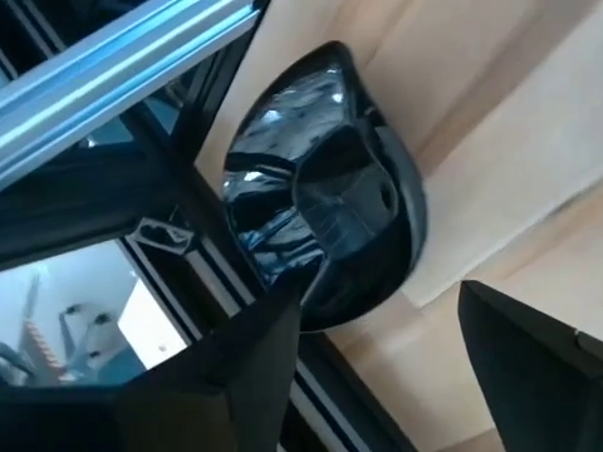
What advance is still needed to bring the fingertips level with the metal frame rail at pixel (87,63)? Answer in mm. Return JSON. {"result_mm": 62}
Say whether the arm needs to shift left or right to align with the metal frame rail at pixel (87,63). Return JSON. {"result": "left"}
